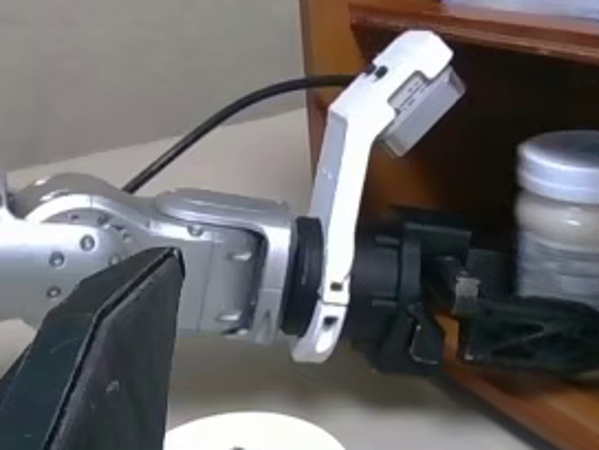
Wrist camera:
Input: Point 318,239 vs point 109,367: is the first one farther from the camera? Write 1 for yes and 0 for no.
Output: 1
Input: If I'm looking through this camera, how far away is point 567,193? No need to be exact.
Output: About 0.29 meters.
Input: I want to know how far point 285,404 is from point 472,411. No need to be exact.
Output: About 0.08 meters.
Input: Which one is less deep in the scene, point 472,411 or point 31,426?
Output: Point 31,426.
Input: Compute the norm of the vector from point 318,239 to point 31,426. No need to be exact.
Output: About 0.22 meters.
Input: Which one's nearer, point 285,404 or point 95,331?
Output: Point 95,331.
